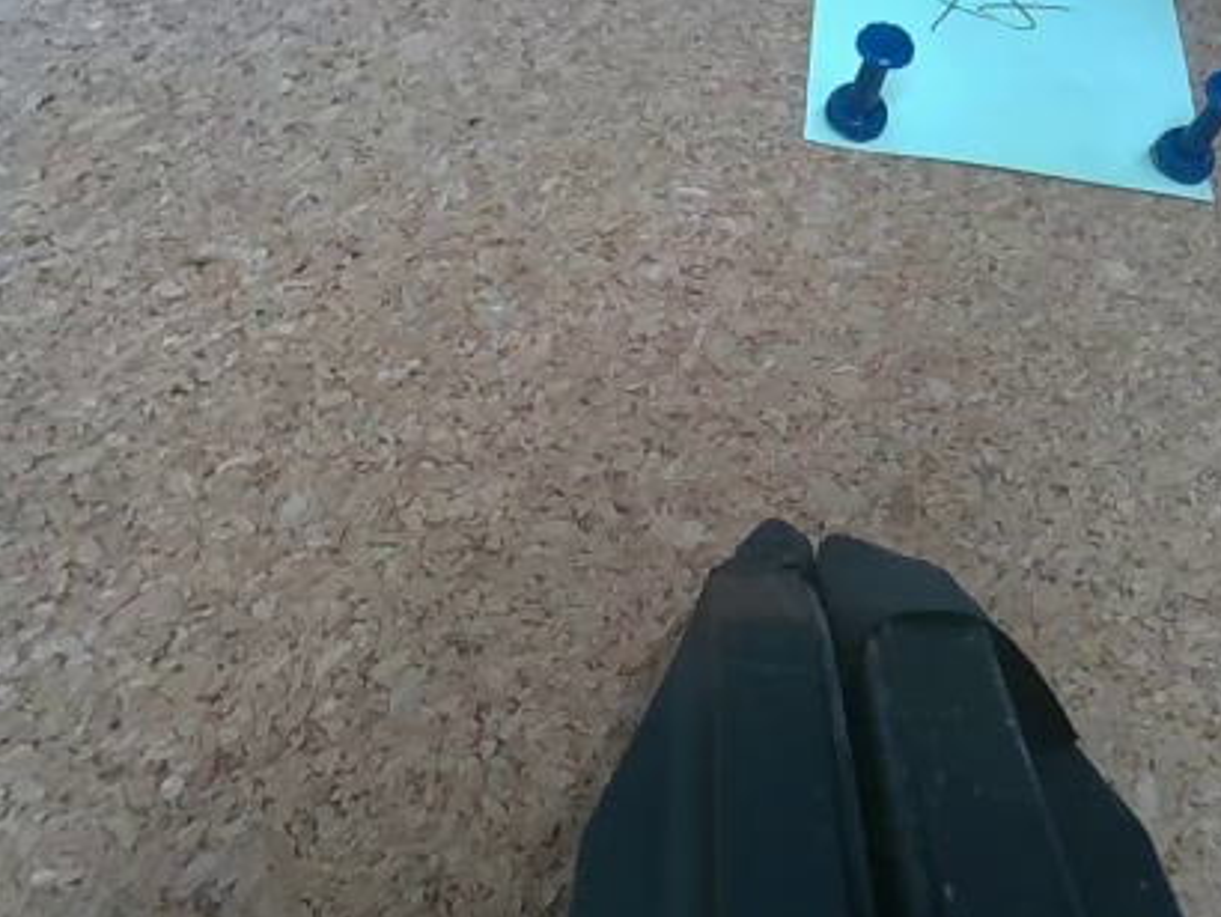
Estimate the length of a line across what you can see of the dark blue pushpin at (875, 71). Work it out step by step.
Physical size: about 1.4 cm
Opposite edges: (845, 134), (897, 27)
Size in pixels = sqrt((897 - 845)^2 + (134 - 27)^2) = 119 px
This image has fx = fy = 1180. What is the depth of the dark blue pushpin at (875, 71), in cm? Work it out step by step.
Depth = focal length * physical size / size in pixels = 1180 * 1.4 / 119 = 13.9 cm
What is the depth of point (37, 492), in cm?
10.5
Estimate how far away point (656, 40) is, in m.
0.15
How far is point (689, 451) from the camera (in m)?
0.12
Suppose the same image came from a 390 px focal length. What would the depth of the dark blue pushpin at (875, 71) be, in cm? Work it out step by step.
Depth = focal length * physical size / size in pixels = 390 * 1.4 / 119 = 4.6 cm
